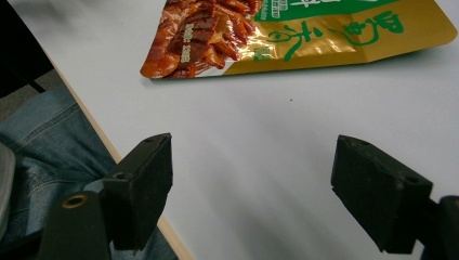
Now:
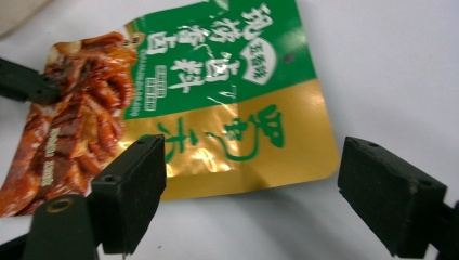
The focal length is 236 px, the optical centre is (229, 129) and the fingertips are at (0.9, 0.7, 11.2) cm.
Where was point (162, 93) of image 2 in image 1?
[285, 7]
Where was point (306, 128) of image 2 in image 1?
[424, 19]
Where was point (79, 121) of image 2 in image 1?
[213, 20]
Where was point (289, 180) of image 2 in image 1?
[413, 48]
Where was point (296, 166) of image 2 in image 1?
[417, 41]
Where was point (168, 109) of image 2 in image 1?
[291, 16]
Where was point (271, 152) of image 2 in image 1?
[391, 36]
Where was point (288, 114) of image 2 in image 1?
[404, 14]
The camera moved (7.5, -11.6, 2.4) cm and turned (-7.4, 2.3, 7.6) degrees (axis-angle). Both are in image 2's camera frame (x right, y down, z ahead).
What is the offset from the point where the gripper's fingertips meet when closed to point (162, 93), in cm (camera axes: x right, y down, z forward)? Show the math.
Same point in image 1: (285, 7)
Lens distortion: small
Without the rotation = (285, 7) rotated by (7.4, -2.3, -7.6) degrees = (259, -40)
Disparity in y = -40 - 93 = -133 px
Pixels from centre = -40 - 129 = -169 px
Depth = (focal length · move down - pixels from centre · move ahead) / disparity = (236 · (-11.6) - (-169) · 2.4) / (-133) = (-2737.6 - (-405.6)) / (-133) = -2332 / (-133) = 17.5 cm
Right of the camera = (x - centre x) · depth / focal length = (162 - 229) · 17.5 / 236 = -5.0 cm
Down from the camera = (y - centre y) · depth / focal length = (93 - 129) · 17.5 / 236 = -2.7 cm
From the fingertips = (right, down, depth) - fingertips = (-5.0, -2.7, 17.5) - (0.9, 0.7, 11.2) = (-5.9, -3.4, 6.3) cm
Between the fingers? no
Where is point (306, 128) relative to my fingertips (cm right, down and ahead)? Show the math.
Same point in image 1: (424, 19)
Lens distortion: small
Without the rotation = (424, 19) rotated by (7.4, -2.3, -7.6) degrees = (404, -43)
Disparity in y = -43 - 128 = -171 px
Pixels from centre = -43 - 129 = -172 px
Depth = (focal length · move down - pixels from centre · move ahead) / disparity = (236 · (-11.6) - (-172) · 2.4) / (-171) = (-2737.6 - (-412.8)) / (-171) = -2324.8 / (-171) = 13.6 cm
Right of the camera = (x - centre x) · depth / focal length = (306 - 229) · 13.6 / 236 = 4.4 cm
Down from the camera = (y - centre y) · depth / focal length = (128 - 129) · 13.6 / 236 = -0.1 cm
From the fingertips = (right, down, depth) - fingertips = (4.4, -0.1, 13.6) - (0.9, 0.7, 11.2) = (3.5, -0.8, 2.4) cm
Between the fingers? no
